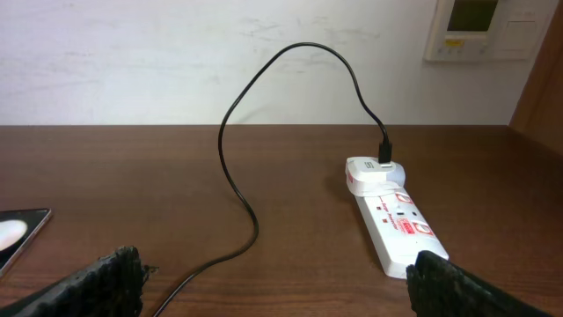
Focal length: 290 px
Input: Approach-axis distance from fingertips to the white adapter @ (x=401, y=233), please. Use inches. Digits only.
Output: 6.6
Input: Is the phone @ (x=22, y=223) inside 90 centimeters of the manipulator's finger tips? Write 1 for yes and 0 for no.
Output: 1
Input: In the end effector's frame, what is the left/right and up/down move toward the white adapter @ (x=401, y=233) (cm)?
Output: right 12.8 and down 12.6
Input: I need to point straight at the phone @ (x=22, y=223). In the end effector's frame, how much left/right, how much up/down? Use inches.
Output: left 12.0 and down 5.5
